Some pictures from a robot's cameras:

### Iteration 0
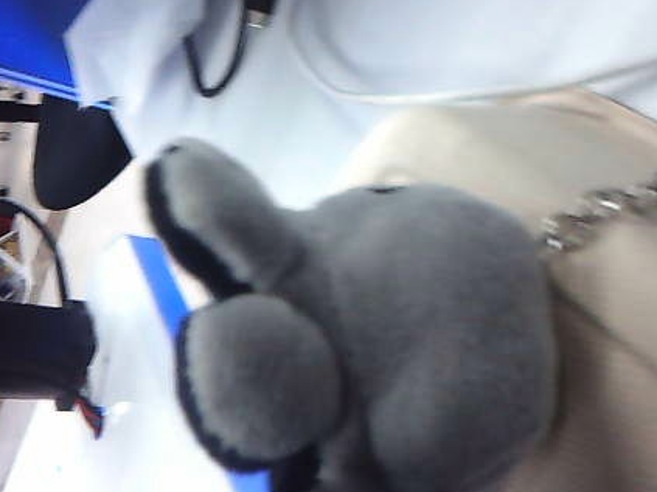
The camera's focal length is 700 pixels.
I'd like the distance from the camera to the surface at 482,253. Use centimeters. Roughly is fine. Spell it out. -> ten centimetres
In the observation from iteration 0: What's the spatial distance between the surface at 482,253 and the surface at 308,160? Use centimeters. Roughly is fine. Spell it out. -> twenty centimetres

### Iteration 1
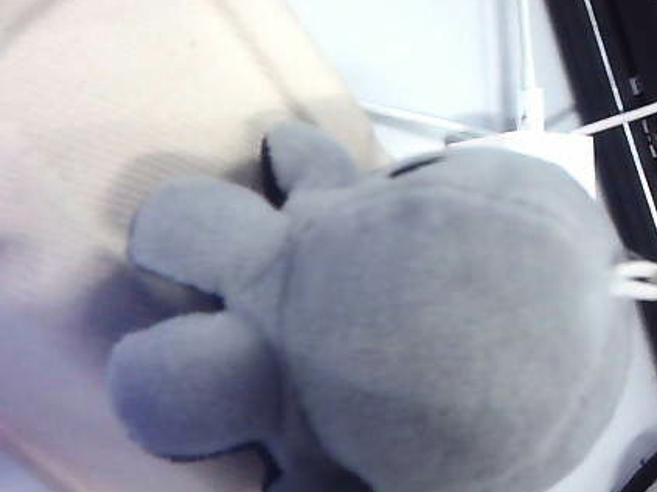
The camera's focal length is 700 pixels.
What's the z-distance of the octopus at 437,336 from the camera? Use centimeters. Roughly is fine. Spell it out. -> nine centimetres
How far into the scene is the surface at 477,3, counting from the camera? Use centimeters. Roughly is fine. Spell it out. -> twenty-five centimetres
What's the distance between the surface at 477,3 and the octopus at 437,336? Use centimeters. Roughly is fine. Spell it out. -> nineteen centimetres
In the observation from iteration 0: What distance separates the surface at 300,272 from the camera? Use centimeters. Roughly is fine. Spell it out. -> nine centimetres

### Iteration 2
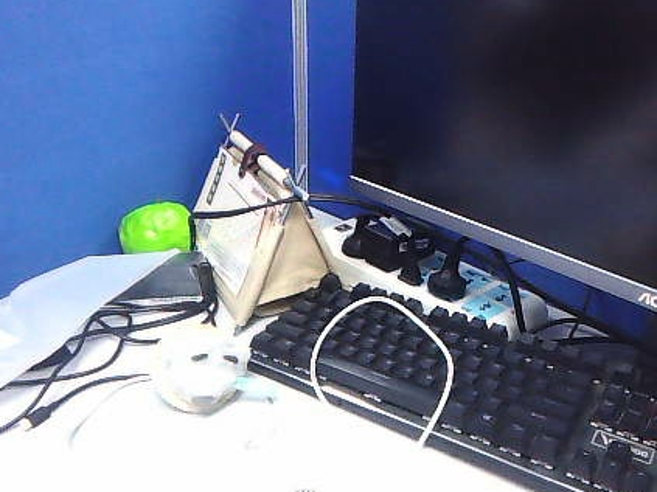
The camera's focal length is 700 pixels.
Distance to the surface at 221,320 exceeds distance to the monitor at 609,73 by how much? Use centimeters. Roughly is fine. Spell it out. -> twenty-six centimetres
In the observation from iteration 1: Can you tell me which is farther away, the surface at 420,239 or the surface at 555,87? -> the surface at 555,87
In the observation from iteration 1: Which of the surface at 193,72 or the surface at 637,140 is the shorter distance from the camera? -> the surface at 193,72
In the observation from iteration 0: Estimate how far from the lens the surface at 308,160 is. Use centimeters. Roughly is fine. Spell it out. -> twenty-nine centimetres
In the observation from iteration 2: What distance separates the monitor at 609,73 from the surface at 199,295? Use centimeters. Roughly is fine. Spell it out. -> forty-five centimetres
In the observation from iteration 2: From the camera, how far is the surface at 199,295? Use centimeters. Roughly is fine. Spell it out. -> seventy-four centimetres
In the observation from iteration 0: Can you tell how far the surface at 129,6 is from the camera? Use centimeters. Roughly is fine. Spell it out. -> thirty-seven centimetres
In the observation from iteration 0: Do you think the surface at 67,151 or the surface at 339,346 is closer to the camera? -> the surface at 339,346
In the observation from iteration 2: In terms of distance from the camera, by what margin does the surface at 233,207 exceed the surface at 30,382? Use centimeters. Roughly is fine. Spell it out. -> twelve centimetres
